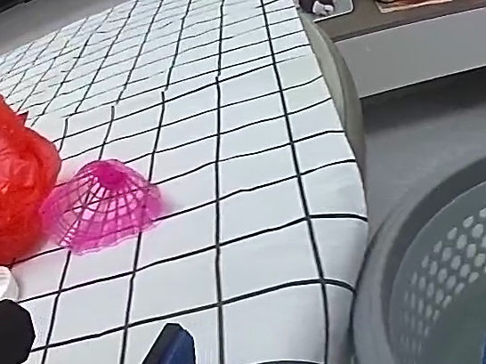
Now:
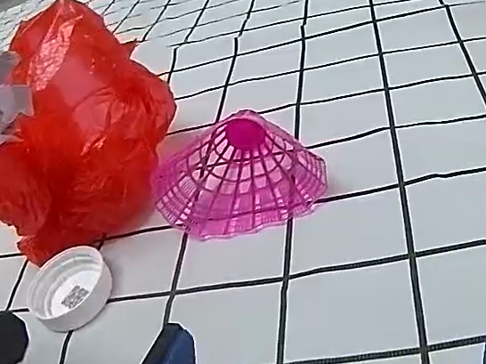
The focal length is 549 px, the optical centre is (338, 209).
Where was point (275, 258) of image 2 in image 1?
[128, 260]
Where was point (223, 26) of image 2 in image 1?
[105, 97]
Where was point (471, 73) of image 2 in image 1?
[283, 114]
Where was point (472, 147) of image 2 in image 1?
[271, 168]
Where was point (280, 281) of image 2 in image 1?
[130, 274]
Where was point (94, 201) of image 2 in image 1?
[4, 233]
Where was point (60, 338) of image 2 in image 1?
out of view
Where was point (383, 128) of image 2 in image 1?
[211, 162]
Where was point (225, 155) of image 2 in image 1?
[98, 194]
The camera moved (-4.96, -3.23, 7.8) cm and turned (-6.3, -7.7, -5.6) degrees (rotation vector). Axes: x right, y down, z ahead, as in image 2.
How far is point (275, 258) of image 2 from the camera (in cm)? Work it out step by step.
Same point in image 1: (128, 260)
Lens distortion: too large to triangulate
Estimated depth: about 21.0 cm
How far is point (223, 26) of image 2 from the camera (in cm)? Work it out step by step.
Same point in image 1: (105, 97)
Lens distortion: too large to triangulate
Estimated depth: about 39.4 cm
